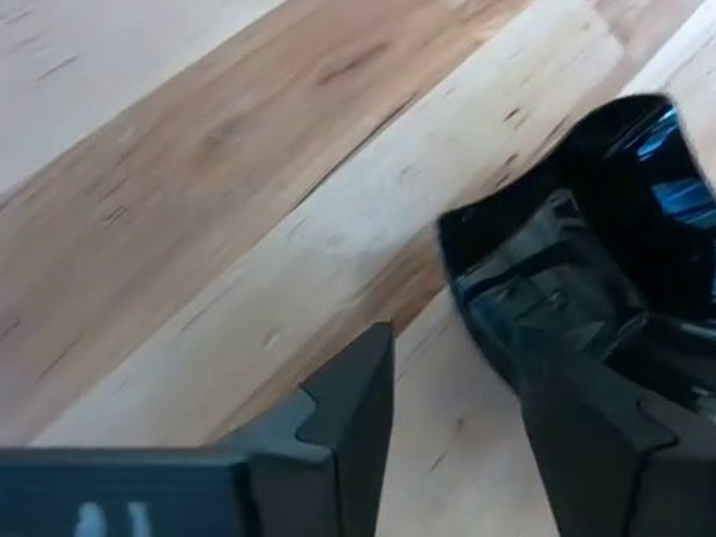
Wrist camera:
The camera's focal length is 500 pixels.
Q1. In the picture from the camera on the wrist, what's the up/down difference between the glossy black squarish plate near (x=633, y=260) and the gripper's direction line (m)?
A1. Up 0.009 meters.

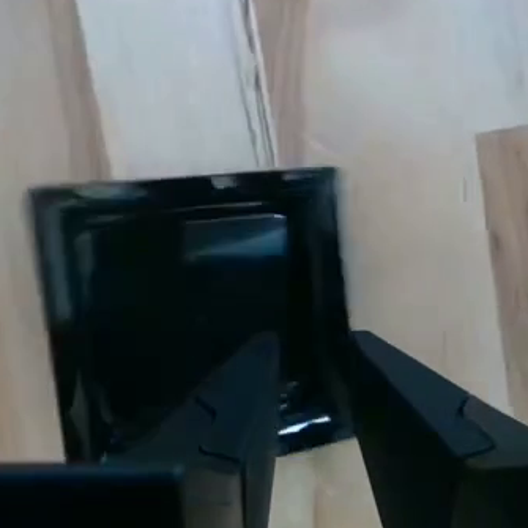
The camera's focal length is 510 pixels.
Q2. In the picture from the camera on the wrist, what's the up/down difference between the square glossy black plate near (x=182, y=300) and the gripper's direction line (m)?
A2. Up 0.008 meters.

